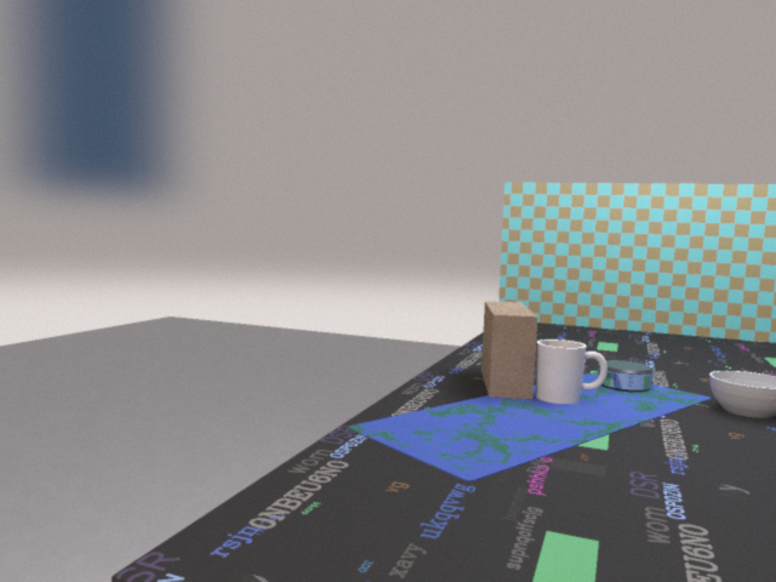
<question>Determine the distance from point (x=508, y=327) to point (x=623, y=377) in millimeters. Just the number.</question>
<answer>224</answer>
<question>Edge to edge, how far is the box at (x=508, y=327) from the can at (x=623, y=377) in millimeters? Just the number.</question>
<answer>123</answer>
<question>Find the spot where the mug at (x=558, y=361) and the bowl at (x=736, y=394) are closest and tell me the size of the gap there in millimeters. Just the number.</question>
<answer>148</answer>
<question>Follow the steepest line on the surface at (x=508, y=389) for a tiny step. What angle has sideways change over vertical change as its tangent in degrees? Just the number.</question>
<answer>0</answer>
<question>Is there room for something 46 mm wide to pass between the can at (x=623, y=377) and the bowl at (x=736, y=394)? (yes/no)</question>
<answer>yes</answer>
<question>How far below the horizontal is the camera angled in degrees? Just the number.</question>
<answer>6</answer>
